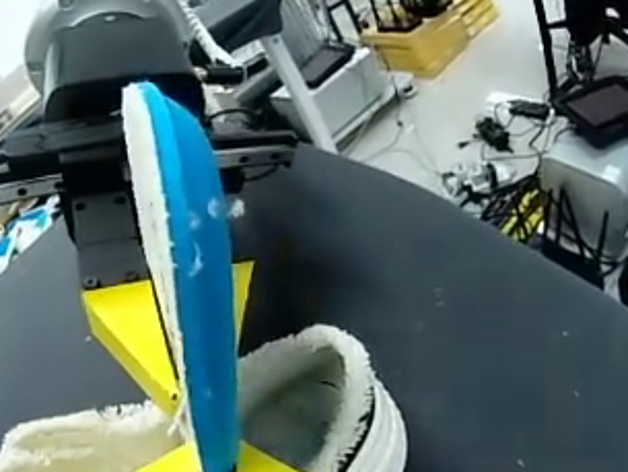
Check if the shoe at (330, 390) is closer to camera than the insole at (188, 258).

Nope.

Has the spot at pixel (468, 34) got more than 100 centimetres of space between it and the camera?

Yep.

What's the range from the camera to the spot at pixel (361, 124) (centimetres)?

180.0 centimetres from the camera.

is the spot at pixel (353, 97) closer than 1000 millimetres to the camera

Nope.

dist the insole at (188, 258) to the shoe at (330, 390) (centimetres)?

About 11.7 centimetres, straight-line.

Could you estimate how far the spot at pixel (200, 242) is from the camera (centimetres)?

It's about 6.8 centimetres away.

